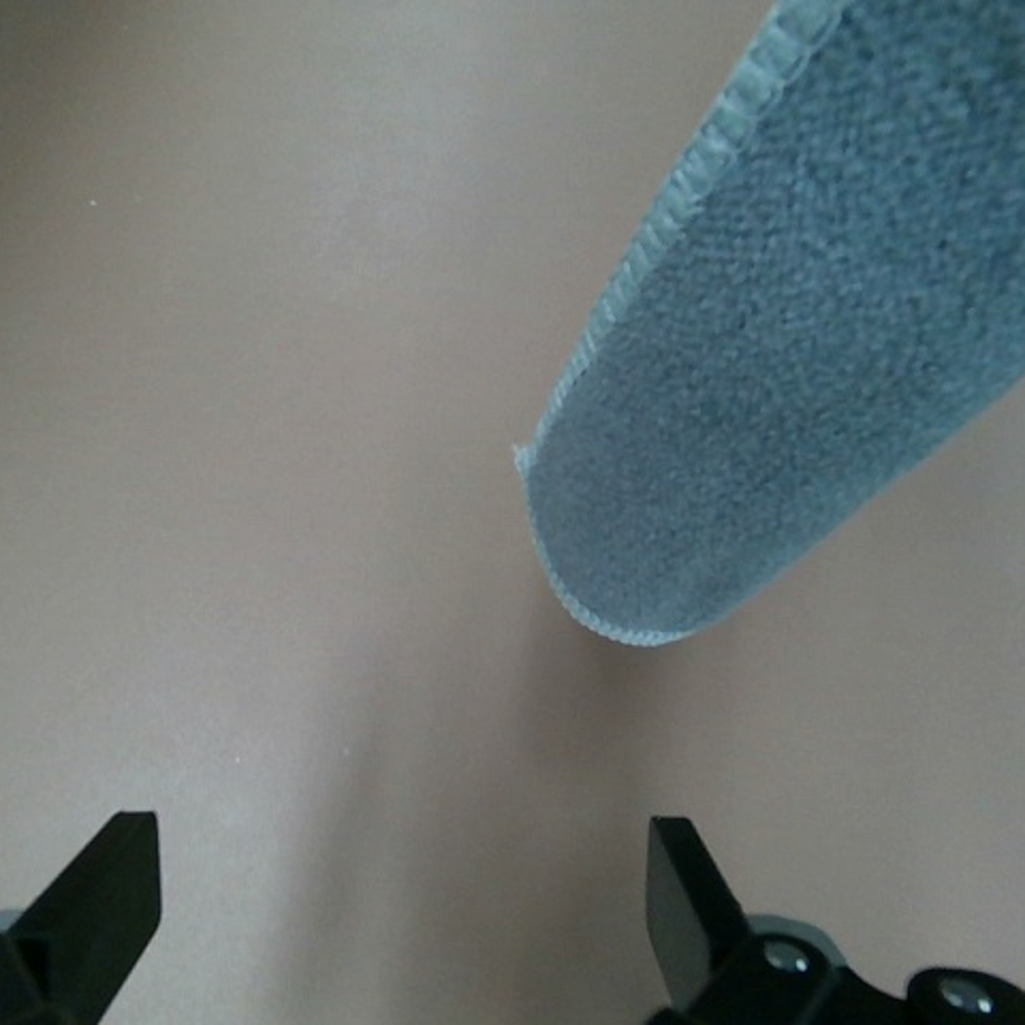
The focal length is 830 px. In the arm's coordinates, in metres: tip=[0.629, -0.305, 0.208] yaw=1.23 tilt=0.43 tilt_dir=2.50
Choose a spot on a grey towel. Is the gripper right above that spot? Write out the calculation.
Grey towel: at (891, 218)
Spot straight below the gripper: (375, 813)
Offset right in the picture ~ 0.077 m
Offset up in the picture ~ 0.098 m
Picture right, in the arm's axes = (cos(yaw), sin(yaw)) = (cos(1.23), sin(1.23)) = (0.334, 0.942)
Picture up, in the arm's axes = (-sin(yaw), cos(yaw)) = (-0.942, 0.334)
Move = offset right * picture right + offset up * picture up = 0.077 * (0.334, 0.942) + 0.098 * (-0.942, 0.334) = (-0.067, 0.105) m
Target = tip + move = (0.629, -0.305) + (-0.067, 0.105) = (0.562, -0.200) m
Distance to move = sqrt((-0.067)**2 + 0.105**2) = 0.125 m
Lined up (within 0.02 m)? 0.125 >= 0.02, so no
